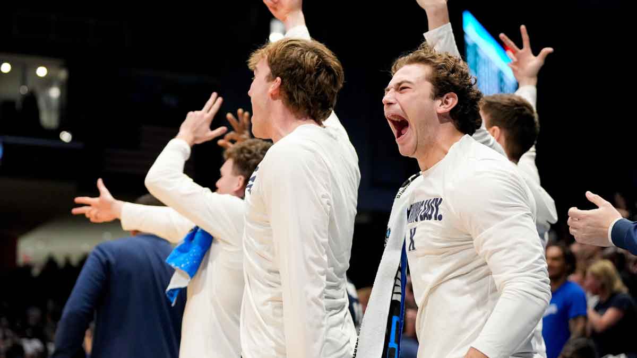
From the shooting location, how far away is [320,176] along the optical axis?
2154 millimetres

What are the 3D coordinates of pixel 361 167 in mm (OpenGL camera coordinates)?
(421, 114, -7605)

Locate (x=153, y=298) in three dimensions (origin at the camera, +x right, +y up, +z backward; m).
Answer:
(-0.77, -0.56, -3.65)

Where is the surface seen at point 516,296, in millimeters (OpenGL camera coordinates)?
(435, -258, -1717)

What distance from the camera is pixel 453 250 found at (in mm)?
1914

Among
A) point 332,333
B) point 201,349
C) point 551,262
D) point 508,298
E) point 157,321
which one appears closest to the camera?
point 508,298

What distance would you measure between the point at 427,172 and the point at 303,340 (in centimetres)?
55

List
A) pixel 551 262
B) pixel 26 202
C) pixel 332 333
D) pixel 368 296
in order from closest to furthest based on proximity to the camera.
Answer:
1. pixel 332 333
2. pixel 551 262
3. pixel 368 296
4. pixel 26 202

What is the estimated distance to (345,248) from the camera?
89.4 inches

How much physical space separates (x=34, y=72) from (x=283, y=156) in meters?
10.5

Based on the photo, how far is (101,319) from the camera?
3.63 meters

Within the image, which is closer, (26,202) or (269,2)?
(269,2)

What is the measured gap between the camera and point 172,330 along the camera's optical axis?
145 inches

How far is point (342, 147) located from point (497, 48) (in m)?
4.18

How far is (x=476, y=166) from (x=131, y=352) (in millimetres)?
2208

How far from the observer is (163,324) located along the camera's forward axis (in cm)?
365

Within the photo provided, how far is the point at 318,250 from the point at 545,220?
4.00ft

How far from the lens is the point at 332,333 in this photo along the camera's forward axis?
2.10m

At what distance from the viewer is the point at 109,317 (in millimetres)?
3605

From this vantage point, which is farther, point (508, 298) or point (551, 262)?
point (551, 262)

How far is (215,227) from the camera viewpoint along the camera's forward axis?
2.86 metres

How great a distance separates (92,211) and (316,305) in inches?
66.0

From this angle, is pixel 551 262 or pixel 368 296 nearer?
pixel 551 262
